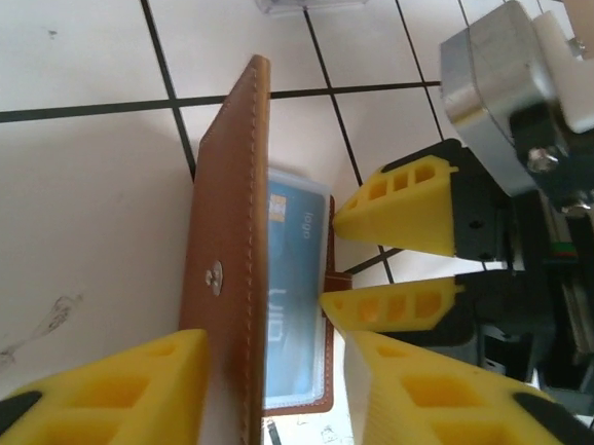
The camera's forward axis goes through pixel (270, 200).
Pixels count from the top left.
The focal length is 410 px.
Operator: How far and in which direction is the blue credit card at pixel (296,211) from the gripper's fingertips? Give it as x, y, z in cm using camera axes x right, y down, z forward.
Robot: 1.0, -3.0, 8.5
